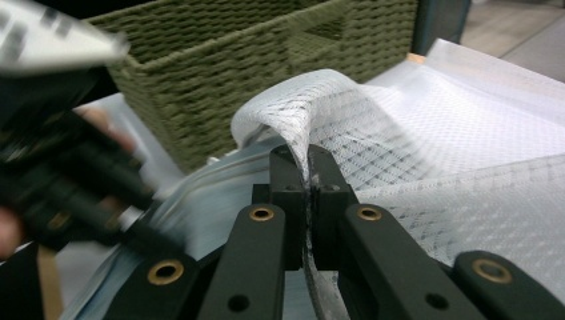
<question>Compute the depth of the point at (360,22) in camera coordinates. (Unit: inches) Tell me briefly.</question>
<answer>Around 13.5 inches.</answer>
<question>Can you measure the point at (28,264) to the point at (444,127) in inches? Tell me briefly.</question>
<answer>Straight line: 16.4 inches.</answer>
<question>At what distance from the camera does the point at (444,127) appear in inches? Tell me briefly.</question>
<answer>12.0 inches.</answer>
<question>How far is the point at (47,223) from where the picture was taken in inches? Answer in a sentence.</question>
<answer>The point at (47,223) sits about 5.1 inches away.</answer>
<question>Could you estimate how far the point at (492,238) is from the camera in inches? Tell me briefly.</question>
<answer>Depth: 7.0 inches.</answer>
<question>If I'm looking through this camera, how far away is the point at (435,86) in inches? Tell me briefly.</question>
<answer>14.5 inches.</answer>
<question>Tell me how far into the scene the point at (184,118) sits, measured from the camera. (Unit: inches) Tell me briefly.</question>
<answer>Approximately 10.4 inches.</answer>
